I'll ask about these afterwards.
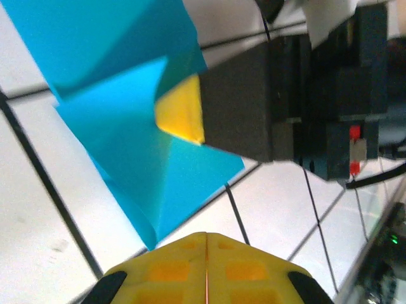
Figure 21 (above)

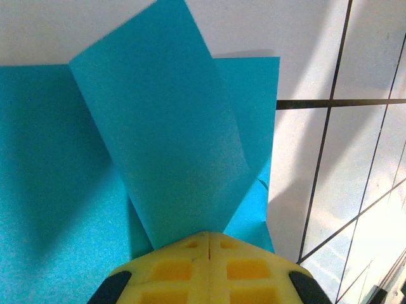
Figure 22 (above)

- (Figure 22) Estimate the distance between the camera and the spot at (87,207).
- About 2.4 inches from the camera.
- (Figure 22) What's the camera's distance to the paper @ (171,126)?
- Estimated at 2.6 inches.
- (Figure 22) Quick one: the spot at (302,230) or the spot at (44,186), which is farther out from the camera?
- The spot at (302,230) lies farther out.
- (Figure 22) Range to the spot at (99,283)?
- The depth is 2.8 inches.
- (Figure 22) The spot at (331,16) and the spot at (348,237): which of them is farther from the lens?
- The spot at (348,237), by depth.
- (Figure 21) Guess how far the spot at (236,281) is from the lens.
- Depth: 2.4 inches.
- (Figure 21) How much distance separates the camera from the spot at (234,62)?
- Estimated at 4.6 inches.
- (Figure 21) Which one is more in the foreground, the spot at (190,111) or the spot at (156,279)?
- That's the spot at (156,279).
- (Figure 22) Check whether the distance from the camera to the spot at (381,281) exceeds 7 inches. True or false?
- true
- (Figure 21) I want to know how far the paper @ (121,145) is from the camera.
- Approximately 5.4 inches.
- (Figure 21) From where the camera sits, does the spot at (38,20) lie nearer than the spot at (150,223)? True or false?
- true
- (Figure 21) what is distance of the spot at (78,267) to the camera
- 4.9 inches or so.
